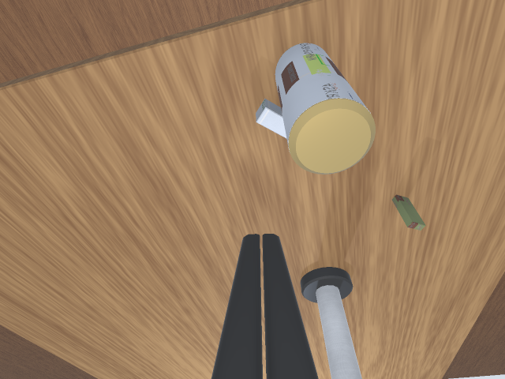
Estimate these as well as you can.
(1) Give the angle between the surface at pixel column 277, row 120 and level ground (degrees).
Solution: 1
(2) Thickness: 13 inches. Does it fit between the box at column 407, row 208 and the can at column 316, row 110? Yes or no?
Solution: No
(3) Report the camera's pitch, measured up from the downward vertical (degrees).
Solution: 40
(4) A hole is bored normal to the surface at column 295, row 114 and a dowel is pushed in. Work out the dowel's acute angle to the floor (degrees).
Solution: 1
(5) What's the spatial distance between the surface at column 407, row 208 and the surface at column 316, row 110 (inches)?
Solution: 10
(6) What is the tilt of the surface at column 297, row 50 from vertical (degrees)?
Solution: 0
